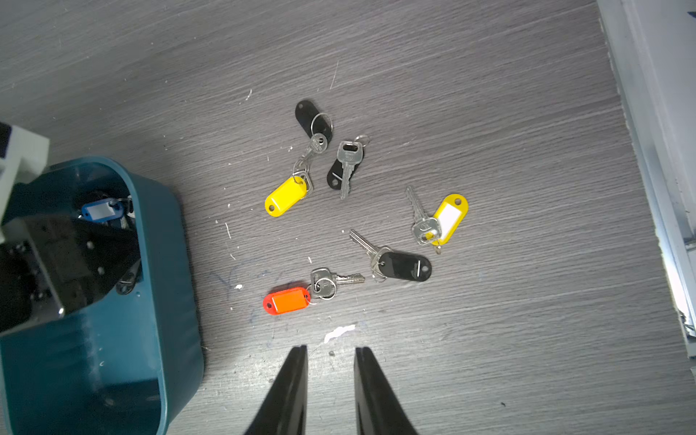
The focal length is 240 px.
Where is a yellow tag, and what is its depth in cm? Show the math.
Position in the image: (291, 191)
Endpoints: (267, 211), (305, 180)
Size in pixels = sqrt((305 - 267)**2 + (211 - 180)**2) = 49 px
True size ~ 5.0 cm
Distance from the camera = focal length * true size / size in pixels = 240 * 5.0 / 49 = 24.5 cm
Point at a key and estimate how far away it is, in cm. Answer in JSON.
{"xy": [349, 154], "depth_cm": 23.9}
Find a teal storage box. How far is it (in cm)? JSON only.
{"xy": [102, 372], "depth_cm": 27.1}
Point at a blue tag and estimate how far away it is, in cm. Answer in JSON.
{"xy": [102, 210], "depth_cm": 25.2}
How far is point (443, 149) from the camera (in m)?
0.232
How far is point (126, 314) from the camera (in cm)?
27.2
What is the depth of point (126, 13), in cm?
29.5
